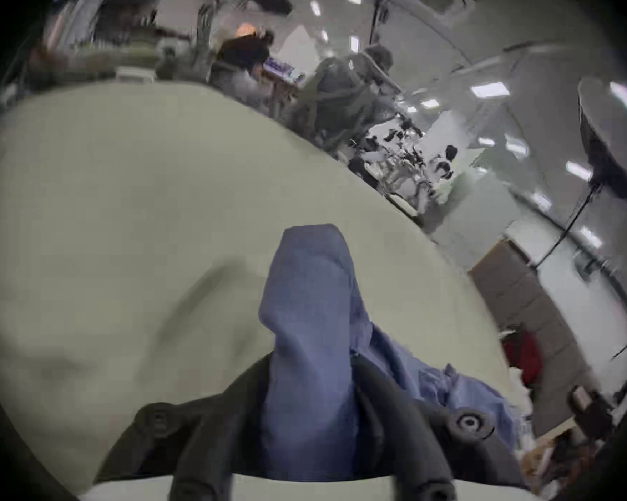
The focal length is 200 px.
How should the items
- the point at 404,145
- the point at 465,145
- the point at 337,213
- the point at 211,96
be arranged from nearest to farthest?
the point at 337,213
the point at 211,96
the point at 404,145
the point at 465,145

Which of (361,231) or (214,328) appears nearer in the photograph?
(214,328)

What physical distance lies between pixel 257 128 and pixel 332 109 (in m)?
0.550

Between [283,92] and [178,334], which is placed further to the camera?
[283,92]

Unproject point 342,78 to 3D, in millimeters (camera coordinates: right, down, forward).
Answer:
(136, -829, 744)

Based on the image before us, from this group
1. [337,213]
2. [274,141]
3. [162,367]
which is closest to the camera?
[162,367]

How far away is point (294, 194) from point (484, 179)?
3396 mm

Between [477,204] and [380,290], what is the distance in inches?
133.14

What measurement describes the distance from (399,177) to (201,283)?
13.185 ft

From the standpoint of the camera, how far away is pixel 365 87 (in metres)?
0.747

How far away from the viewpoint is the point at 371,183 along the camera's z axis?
3504 mm

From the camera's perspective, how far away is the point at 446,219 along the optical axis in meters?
2.748

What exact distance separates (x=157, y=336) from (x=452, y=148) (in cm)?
347.2

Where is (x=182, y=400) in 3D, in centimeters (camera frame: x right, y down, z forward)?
(-7.6, 8.6, 7.9)

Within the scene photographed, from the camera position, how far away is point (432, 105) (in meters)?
4.959

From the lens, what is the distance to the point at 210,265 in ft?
0.525

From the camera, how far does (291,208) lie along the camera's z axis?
12.60 inches

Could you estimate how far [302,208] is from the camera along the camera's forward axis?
340 millimetres

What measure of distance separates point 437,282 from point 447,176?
2.808 meters

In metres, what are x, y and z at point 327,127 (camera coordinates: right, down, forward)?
(0.078, -0.703, 1.025)

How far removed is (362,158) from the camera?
3435mm

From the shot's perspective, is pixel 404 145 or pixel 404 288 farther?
pixel 404 145

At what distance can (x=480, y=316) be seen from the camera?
60.2 centimetres
